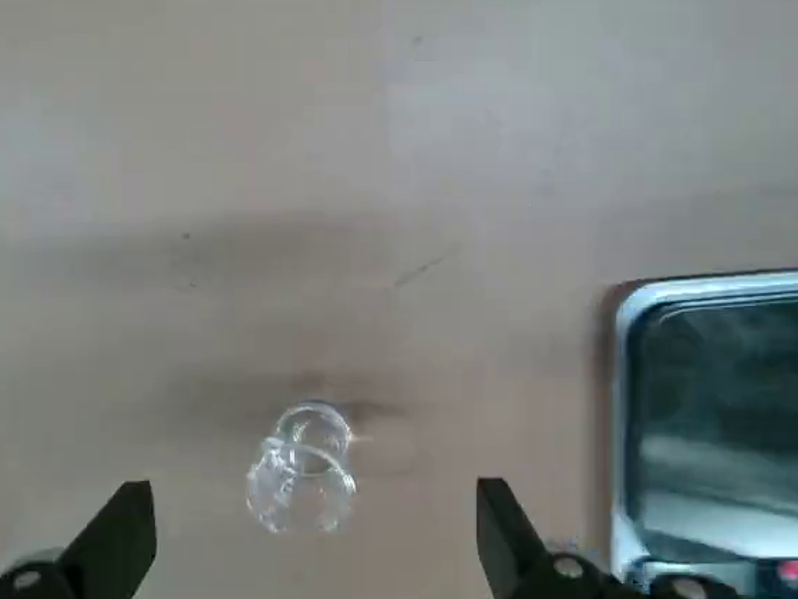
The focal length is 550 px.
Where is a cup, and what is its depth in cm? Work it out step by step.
Location: (303, 471)
Opposite edges: (251, 466), (349, 466)
Apparent span = 349 - 251 = 98 px
Real span: about 5.7 cm
Distance = focal length * real span / apparent span = 550 * 5.7 / 98 = 32.0 cm
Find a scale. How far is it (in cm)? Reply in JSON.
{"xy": [719, 431], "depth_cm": 27.2}
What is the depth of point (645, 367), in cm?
26.8
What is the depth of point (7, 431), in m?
0.325
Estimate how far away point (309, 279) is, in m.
0.295
